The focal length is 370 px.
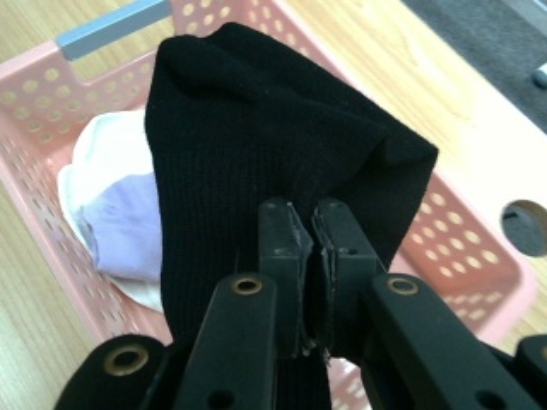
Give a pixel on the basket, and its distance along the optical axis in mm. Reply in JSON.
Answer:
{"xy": [0, 94], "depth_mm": 225}

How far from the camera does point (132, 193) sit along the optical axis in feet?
0.89

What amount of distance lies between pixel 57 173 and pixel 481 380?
31.2 cm

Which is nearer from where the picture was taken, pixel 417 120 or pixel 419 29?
pixel 417 120

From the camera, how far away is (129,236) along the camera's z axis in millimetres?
247

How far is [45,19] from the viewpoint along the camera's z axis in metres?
0.33

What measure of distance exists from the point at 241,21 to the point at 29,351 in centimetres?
29.1

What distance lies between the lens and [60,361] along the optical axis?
24.4 centimetres

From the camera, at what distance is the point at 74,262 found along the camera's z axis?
0.20 metres

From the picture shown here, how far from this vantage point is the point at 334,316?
0.262 ft

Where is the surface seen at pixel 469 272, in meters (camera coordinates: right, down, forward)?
(0.128, 0.044, 0.244)

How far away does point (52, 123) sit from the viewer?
0.27 m

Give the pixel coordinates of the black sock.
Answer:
[248,154]

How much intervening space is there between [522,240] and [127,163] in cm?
32.9

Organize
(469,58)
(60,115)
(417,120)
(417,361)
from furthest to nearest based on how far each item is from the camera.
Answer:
(469,58), (417,120), (60,115), (417,361)

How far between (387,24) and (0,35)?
357 mm

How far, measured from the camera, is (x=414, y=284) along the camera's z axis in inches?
2.84

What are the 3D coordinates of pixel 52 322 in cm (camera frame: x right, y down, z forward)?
(-15.3, 8.1, 25.2)

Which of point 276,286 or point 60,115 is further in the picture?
point 60,115
